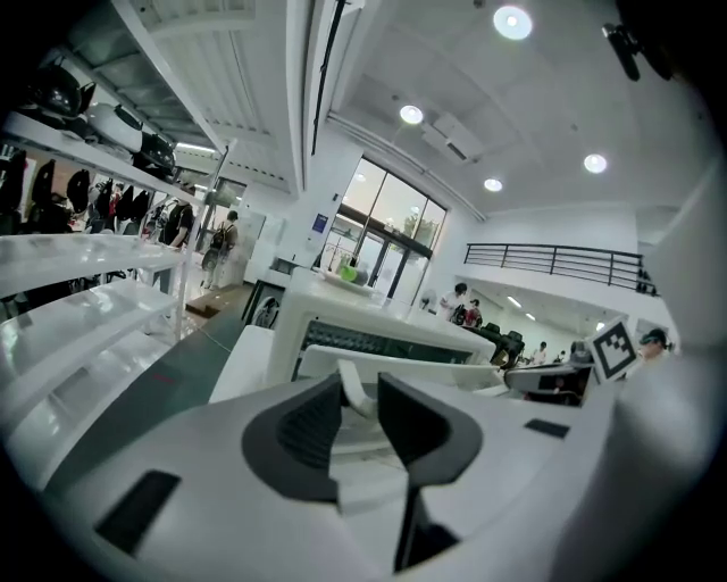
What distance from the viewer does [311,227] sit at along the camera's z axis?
409.8 cm

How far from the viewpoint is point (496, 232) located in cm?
486.1

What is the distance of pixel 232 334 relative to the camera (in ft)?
5.347

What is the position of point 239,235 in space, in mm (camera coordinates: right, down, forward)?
(-2737, -1238, 3241)

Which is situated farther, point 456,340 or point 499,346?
point 499,346

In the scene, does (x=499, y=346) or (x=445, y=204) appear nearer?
(x=499, y=346)

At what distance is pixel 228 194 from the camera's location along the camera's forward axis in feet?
11.076

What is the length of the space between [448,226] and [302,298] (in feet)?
21.341

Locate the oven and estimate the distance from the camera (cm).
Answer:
(340,314), 17.8 cm

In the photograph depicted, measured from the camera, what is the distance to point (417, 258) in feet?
18.410

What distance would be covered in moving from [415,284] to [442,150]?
4227 millimetres

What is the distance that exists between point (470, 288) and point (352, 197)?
18.114ft

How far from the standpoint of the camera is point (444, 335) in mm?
240

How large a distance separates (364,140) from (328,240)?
2.978 m

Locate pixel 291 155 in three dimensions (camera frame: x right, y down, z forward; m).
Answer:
(-1.027, -1.986, 2.000)

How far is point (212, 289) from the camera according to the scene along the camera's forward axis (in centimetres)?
273.4

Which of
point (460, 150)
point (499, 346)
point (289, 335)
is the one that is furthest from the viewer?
point (460, 150)

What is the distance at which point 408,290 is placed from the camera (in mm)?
5739
